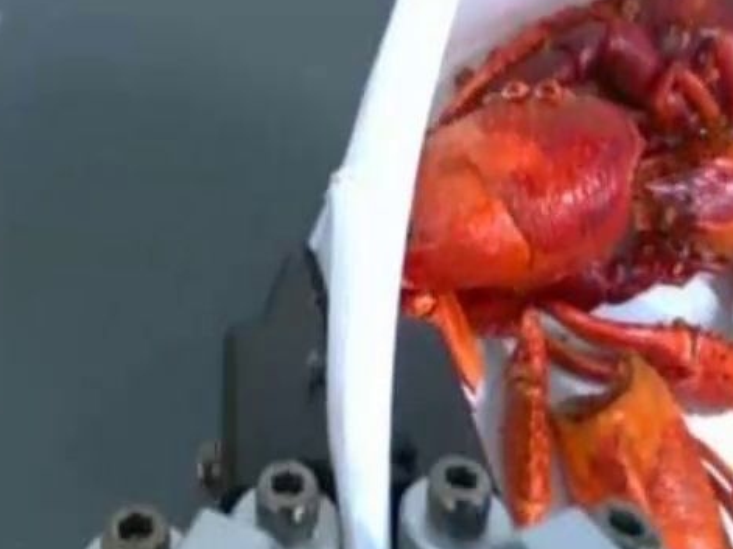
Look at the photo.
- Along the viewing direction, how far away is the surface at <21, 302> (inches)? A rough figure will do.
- roughly 10 inches
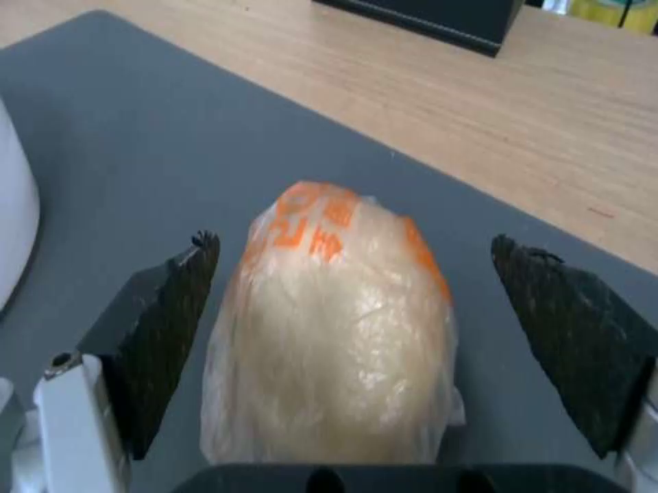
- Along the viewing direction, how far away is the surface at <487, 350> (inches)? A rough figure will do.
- roughly 6 inches
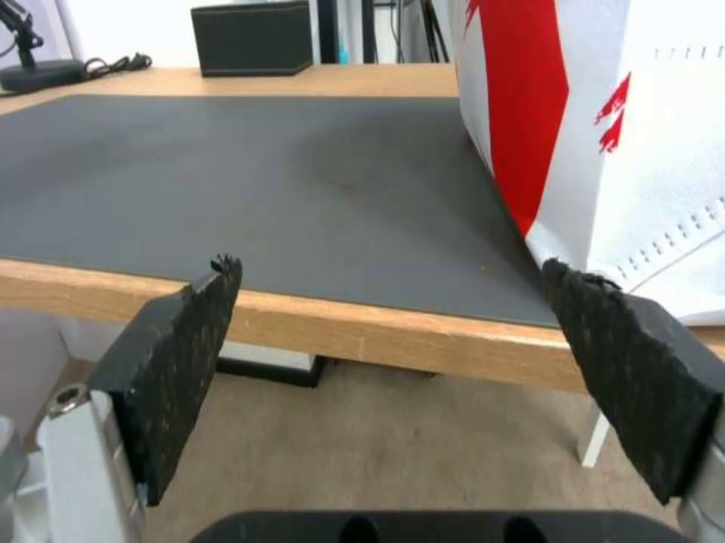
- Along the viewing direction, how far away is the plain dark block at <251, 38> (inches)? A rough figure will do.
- roughly 28 inches
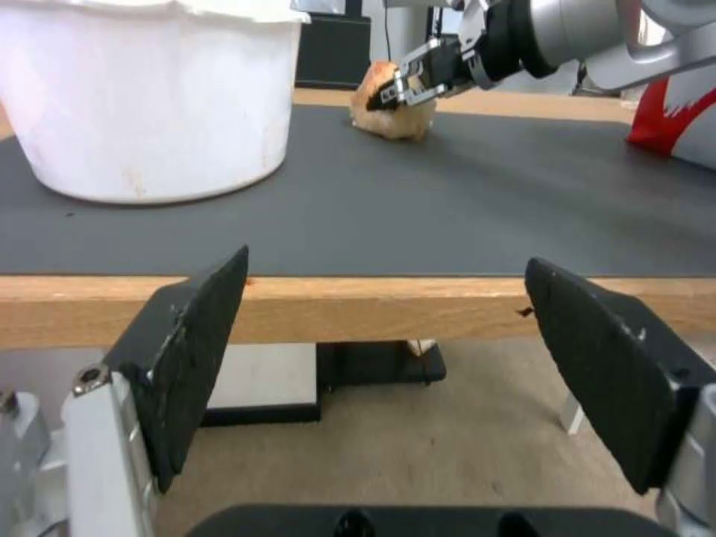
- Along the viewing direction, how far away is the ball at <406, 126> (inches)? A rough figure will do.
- roughly 16 inches
